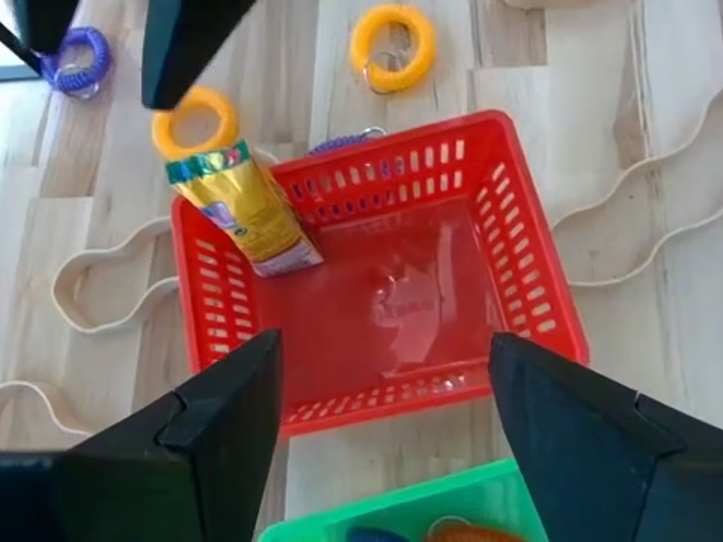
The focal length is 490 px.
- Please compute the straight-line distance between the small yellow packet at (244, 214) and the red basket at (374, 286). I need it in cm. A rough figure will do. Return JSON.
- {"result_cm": 8}
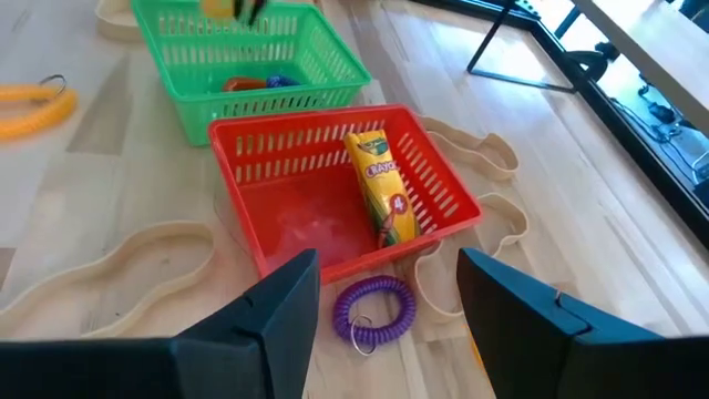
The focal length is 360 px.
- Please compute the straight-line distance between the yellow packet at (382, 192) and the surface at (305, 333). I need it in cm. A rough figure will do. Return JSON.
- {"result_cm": 18}
